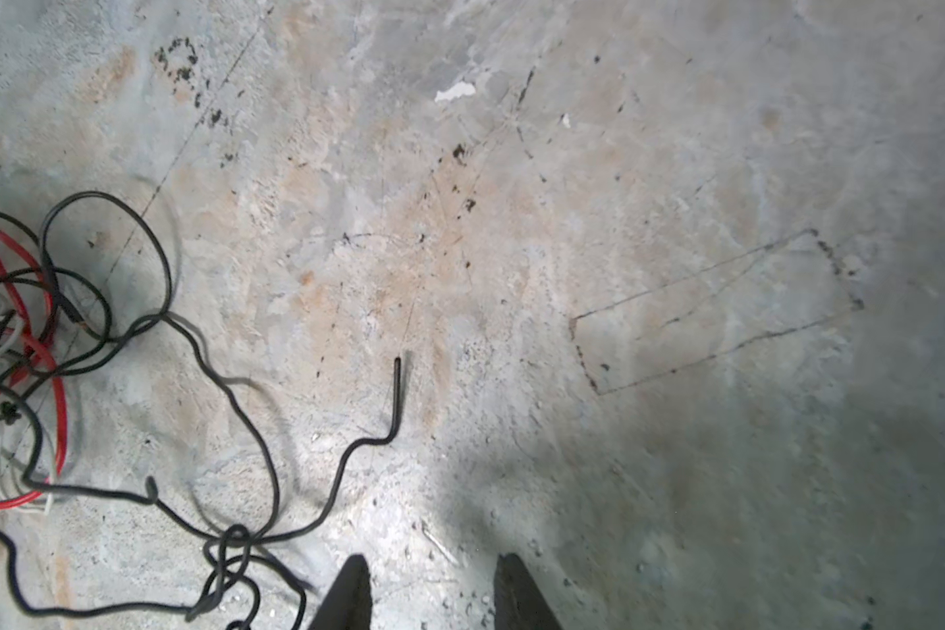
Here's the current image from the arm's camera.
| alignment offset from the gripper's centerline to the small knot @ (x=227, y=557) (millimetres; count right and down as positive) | -63, 38 |
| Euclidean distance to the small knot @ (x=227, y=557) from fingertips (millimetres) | 81 |
